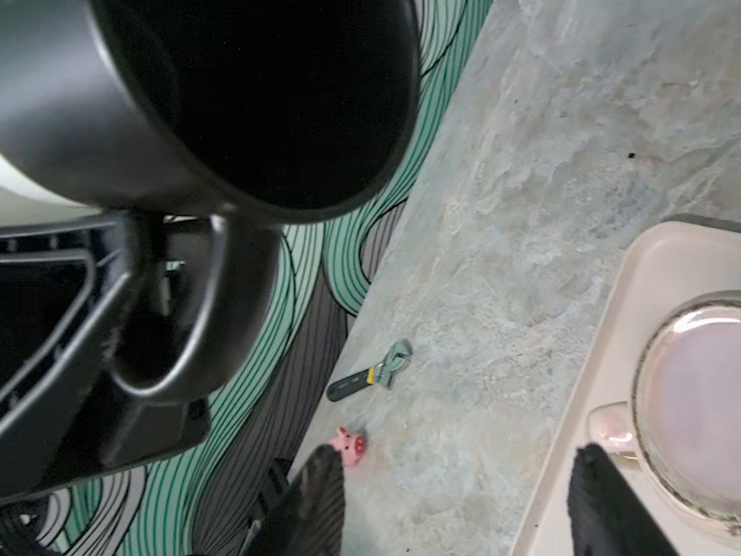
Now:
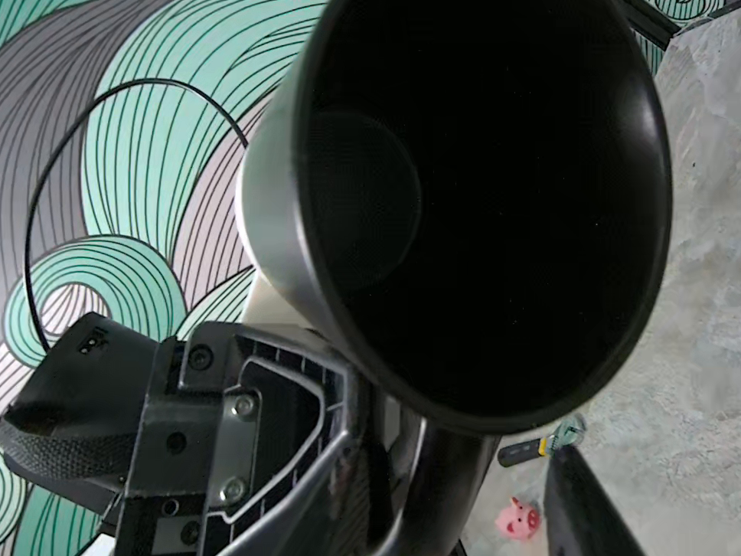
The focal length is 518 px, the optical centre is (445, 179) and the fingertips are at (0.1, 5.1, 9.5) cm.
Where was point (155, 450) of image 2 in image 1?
out of view
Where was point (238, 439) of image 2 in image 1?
out of view
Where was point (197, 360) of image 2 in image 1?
out of view
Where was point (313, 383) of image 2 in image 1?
[72, 251]
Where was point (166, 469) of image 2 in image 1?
out of view
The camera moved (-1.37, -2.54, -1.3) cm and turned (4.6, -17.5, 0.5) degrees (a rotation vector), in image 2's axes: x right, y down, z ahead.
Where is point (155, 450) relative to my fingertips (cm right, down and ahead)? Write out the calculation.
Same point in image 1: out of view, so can't triangulate
Depth ~ 16.2 cm
Right of the camera ~ -9.1 cm
Down from the camera ~ 8.0 cm
Offset = (right, down, depth) - fingertips = (-9.1, 8.0, 16.2) - (0.1, 5.1, 9.5) = (-9.2, 2.9, 6.7) cm
If I closed now, would that point be between the fingertips? no
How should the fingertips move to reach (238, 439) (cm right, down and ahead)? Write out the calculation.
Same point in image 1: out of view, so can't triangulate
Depth ~ 15.9 cm
Right of the camera ~ -6.4 cm
Down from the camera ~ 7.5 cm
Offset = (right, down, depth) - fingertips = (-6.4, 7.5, 15.9) - (0.1, 5.1, 9.5) = (-6.5, 2.4, 6.4) cm
If I closed now, would that point be between the fingertips? no
